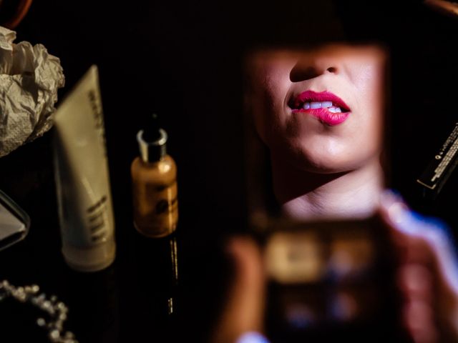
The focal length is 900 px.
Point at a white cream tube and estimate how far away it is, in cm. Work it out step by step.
Location: (83, 179)
Endpoints: (86, 73), (89, 270)
Size in the image = √((89 − 86)² + (270 − 73)²) = 197 px
Real size ≈ 13.6 cm
Depth = focal length × real size / size in the image = 900 × 13.6 / 197 = 62.1 cm
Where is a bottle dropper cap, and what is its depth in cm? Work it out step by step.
Location: (152, 140)
Endpoints: (152, 113), (152, 161)
Size in the image = 161 − 113 = 48 px
Real size ≈ 3.4 cm
Depth = focal length × real size / size in the image = 900 × 3.4 / 48 = 63.8 cm
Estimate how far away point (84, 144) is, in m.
0.606
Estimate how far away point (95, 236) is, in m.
0.633
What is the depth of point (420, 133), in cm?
73.6
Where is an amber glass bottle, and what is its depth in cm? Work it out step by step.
Location: (154, 183)
Endpoints: (152, 114), (157, 237)
Size in the image = √((157 − 152)² + (237 − 114)²) = 123 px
Real size ≈ 9.0 cm
Depth = focal length × real size / size in the image = 900 × 9.0 / 123 = 65.9 cm
